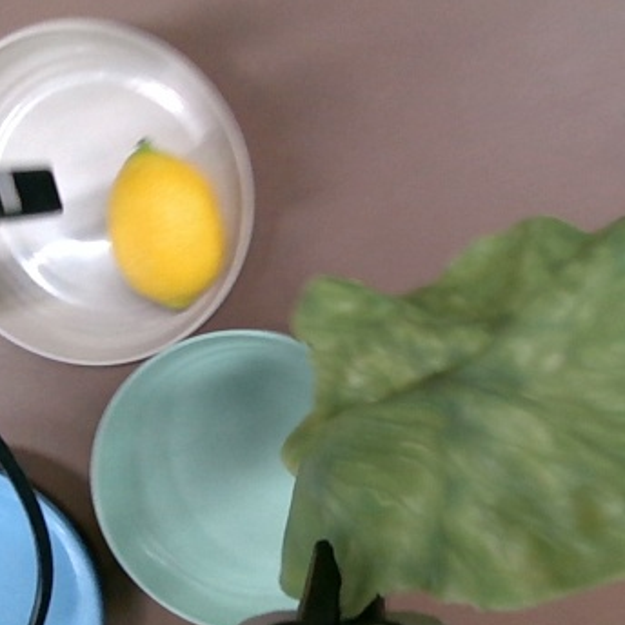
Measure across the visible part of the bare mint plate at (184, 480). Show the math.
Real size ≈ 17.9 cm
Edges: (185, 619), (208, 333)
Size in pixels = √((208 − 185)² + (619 − 333)²) = 287 px
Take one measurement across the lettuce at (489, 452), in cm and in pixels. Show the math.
Real size ≈ 7.6 cm
Edges: (440, 276), (532, 605)
Size in pixels = √((532 − 440)² + (605 − 276)²) = 342 px
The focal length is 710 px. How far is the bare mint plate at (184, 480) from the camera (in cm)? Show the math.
Distance = focal length × real size / size in pixels = 710 × 17.9 / 287 = 44.3 cm
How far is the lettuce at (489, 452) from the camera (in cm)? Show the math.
Distance = focal length × real size / size in pixels = 710 × 7.6 / 342 = 15.8 cm
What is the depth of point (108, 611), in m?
0.473
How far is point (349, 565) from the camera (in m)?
0.143
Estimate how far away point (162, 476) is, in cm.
44.0
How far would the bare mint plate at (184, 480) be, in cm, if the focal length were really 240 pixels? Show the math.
Distance = focal length × real size / size in pixels = 240 × 17.9 / 287 = 15.0 cm
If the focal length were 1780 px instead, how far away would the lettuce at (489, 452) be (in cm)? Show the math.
Distance = focal length × real size / size in pixels = 1780 × 7.6 / 342 = 39.6 cm
